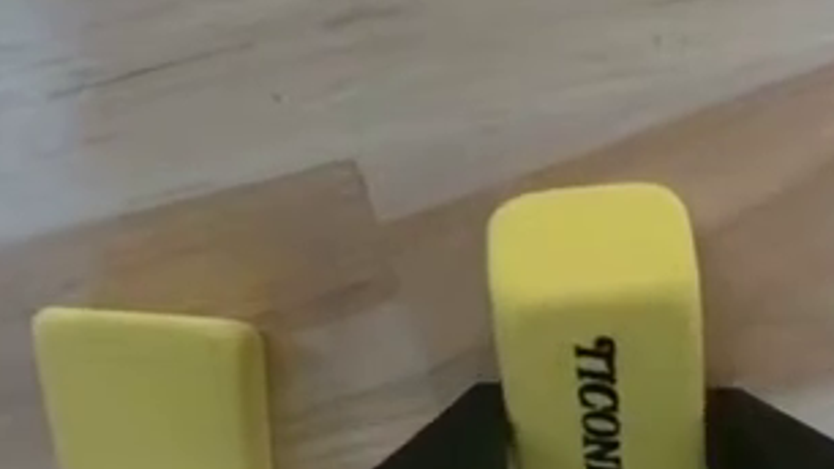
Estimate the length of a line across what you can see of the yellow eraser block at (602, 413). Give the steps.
True span ≈ 2.1 cm
Endpoints: (514, 421), (704, 404)
Span in pixels = √((704 - 514)² + (421 - 404)²) = 191 px
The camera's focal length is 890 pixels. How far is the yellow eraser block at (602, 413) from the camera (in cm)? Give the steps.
Depth = focal length · true span / span in pixels = 890 · 2.1 / 191 = 9.8 cm
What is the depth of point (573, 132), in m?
0.096
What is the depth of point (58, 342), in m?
0.099
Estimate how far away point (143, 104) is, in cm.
9.1
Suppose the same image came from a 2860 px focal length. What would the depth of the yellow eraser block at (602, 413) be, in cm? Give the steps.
Depth = focal length · true span / span in pixels = 2860 · 2.1 / 191 = 31.4 cm
